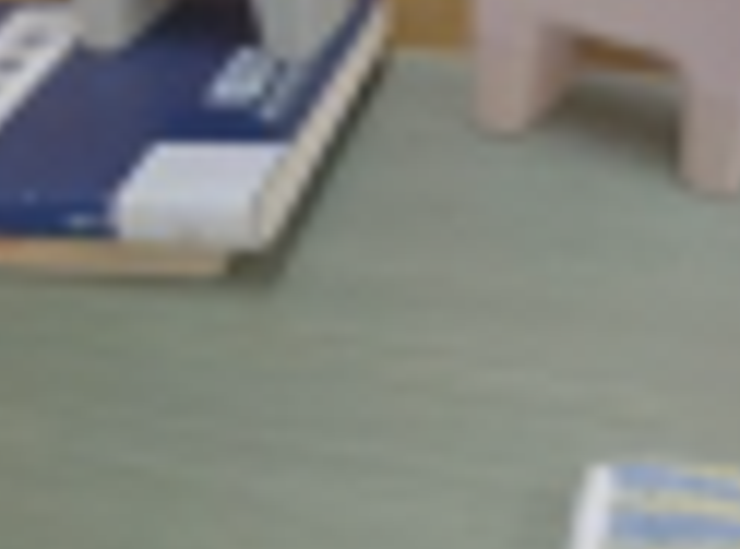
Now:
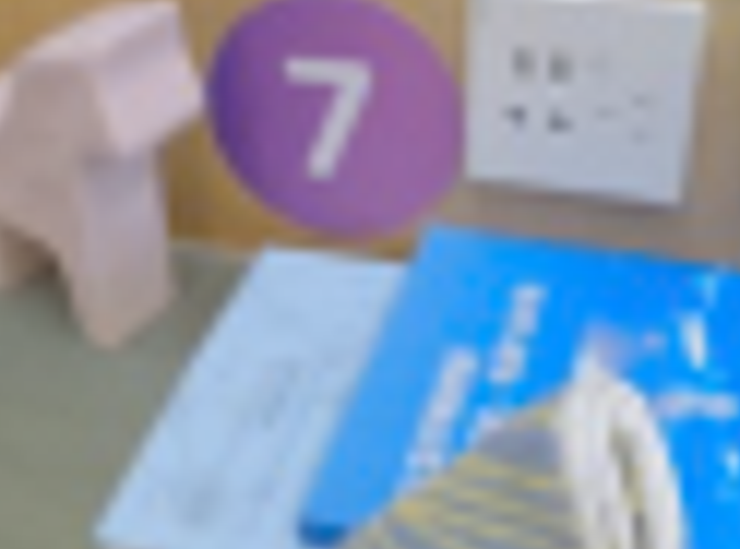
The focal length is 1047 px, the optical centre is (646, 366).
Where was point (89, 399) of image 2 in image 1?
out of view
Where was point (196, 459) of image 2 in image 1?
out of view
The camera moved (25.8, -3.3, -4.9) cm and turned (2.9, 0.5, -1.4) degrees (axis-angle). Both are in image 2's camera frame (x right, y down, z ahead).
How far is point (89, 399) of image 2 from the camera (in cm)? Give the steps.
In image 1: out of view, so can't triangulate
Depth ≈ 38.7 cm
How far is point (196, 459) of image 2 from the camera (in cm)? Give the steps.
In image 1: out of view, so can't triangulate
Depth ≈ 35.1 cm
